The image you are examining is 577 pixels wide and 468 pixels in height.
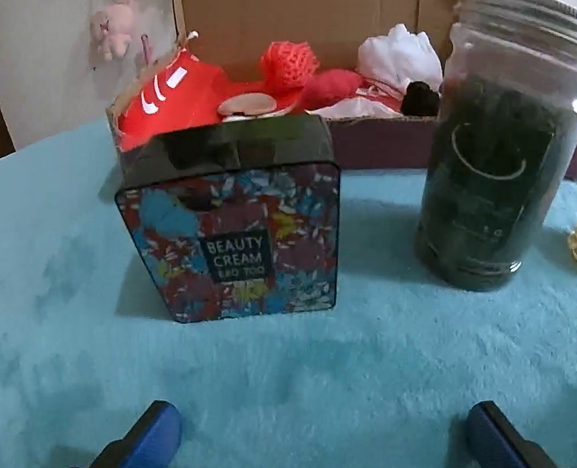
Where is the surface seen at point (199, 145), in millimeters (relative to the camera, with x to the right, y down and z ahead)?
(-30, -30, 110)

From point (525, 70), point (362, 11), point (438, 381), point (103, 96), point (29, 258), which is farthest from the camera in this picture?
point (103, 96)

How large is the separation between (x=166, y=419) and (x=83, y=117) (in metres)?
1.523

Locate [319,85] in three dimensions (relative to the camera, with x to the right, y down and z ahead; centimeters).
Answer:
(2.3, -12.5, 27.0)

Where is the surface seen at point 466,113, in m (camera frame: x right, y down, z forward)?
(0.059, -0.045, 0.104)

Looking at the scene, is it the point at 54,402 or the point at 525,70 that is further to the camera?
the point at 54,402

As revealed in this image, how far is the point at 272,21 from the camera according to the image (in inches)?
14.31

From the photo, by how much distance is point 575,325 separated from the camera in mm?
117

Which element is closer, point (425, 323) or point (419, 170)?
point (425, 323)

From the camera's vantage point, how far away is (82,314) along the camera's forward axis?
5.60 inches

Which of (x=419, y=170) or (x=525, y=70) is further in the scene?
(x=419, y=170)

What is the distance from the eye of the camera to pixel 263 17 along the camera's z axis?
0.359 meters

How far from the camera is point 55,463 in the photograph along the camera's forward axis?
0.086 m

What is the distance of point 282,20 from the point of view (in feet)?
1.191

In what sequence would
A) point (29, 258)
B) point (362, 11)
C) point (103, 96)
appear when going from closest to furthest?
point (29, 258)
point (362, 11)
point (103, 96)

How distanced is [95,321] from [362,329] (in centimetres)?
11.9

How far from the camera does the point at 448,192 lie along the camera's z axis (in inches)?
4.89

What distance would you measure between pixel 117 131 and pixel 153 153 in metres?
0.096

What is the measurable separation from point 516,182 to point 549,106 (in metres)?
0.031

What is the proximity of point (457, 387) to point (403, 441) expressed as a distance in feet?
0.096

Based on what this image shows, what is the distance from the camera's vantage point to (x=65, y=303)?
149mm

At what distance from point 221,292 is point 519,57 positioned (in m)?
0.131

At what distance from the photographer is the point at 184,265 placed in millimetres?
115
